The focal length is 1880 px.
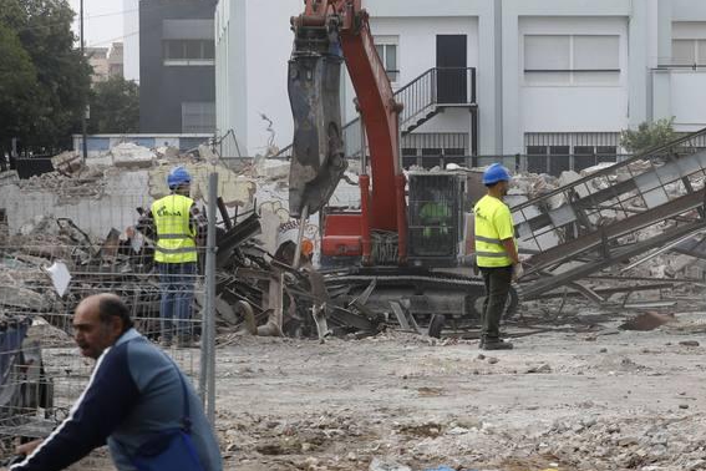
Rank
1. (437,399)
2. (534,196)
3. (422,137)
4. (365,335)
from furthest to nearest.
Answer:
(422,137) > (534,196) > (365,335) > (437,399)

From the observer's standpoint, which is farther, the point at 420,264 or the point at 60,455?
the point at 420,264

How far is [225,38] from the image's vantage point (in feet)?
236

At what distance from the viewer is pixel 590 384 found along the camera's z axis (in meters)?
16.9

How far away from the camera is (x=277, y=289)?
23.9 m

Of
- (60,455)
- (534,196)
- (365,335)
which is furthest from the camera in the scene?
(534,196)

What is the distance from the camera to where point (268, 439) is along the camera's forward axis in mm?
14369

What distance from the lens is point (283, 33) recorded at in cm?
6606

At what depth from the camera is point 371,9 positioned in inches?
2516

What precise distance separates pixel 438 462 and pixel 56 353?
299cm

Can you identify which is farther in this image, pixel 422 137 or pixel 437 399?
pixel 422 137

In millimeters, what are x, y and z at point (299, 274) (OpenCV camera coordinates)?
(-680, 504, 24169)

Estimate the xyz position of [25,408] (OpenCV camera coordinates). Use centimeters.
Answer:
(-191, 101, 1116)

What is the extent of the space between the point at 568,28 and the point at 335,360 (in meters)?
46.2

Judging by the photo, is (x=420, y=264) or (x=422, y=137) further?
(x=422, y=137)

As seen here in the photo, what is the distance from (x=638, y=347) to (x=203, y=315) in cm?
1077

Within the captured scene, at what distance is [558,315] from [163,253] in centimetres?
914

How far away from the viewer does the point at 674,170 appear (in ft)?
94.1

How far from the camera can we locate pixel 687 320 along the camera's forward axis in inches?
978

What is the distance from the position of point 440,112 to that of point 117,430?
5813 cm

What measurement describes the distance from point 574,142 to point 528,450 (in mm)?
52177

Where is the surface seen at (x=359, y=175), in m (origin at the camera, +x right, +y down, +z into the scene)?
(0.09, -0.87, 27.20)

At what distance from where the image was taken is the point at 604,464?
1320cm
